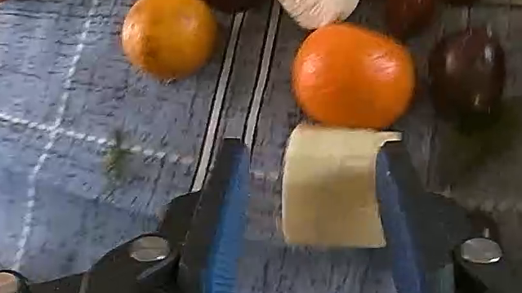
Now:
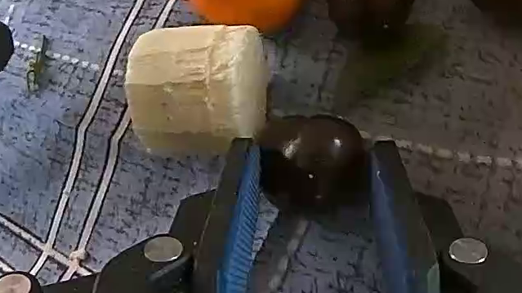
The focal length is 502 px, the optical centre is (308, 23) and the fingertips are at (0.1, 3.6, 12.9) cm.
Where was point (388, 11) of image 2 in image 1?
[489, 96]
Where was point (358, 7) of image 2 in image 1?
[461, 95]
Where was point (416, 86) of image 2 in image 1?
[509, 154]
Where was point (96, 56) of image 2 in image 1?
[186, 149]
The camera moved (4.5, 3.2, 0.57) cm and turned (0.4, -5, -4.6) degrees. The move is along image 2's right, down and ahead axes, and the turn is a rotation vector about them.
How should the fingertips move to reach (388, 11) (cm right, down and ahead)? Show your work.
Same point in image 1: (489, 96)
Lens distortion: noticeable, but triangulation still works here
Without the rotation = (489, 96) rotated by (-0.4, 5, 4.6) degrees = (534, 119)
Shift in x = 534 - 388 = 146 px
Pixels from centre = 534 - 308 = 226 px
Depth = (focal length * move right - pixels from centre * move ahead) / shift = (502 * 4.5 - 226 * 0.57) / 146 = (2259 - 128.82) / 146 = 2130.18 / 146 = 14.6 cm
Right of the camera = (x - centre x) * depth / focal length = (388 - 308) * 14.6 / 502 = 2.3 cm
Down from the camera = (y - centre y) * depth / focal length = (11 - 23) * 14.6 / 502 = -0.3 cm
Offset = (right, down, depth) - fingertips = (2.3, -0.3, 14.6) - (0.1, 3.6, 12.9) = (2.2, -3.9, 1.7) cm
Would closing now pinch that exact spot? no
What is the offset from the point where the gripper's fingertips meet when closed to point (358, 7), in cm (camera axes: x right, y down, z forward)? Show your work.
Same point in image 1: (461, 95)
Lens distortion: small
Without the rotation = (461, 95) rotated by (-0.4, 5, 4.6) degrees = (504, 115)
Shift in x = 504 - 358 = 146 px
Pixels from centre = 504 - 308 = 196 px
Depth = (focal length * move right - pixels from centre * move ahead) / shift = (502 * 4.5 - 196 * 0.57) / 146 = (2259 - 111.72) / 146 = 2147.28 / 146 = 14.7 cm
Right of the camera = (x - centre x) * depth / focal length = (358 - 308) * 14.7 / 502 = 1.5 cm
Down from the camera = (y - centre y) * depth / focal length = (7 - 23) * 14.7 / 502 = -0.5 cm
Offset = (right, down, depth) - fingertips = (1.5, -0.5, 14.7) - (0.1, 3.6, 12.9) = (1.4, -4.1, 1.8) cm
Would closing now pinch that exact spot? no
